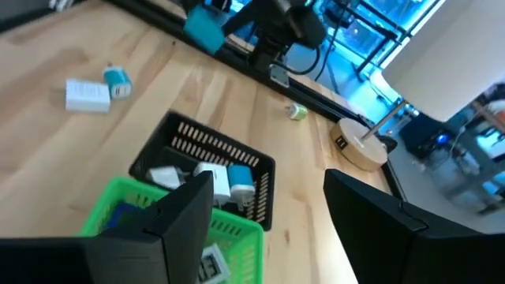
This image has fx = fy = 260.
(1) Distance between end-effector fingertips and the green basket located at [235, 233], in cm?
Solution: ~18.0 cm
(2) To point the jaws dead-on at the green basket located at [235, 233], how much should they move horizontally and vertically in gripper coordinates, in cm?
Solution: 2.7 cm left, 13.0 cm down
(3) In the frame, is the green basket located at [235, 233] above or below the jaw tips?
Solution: below
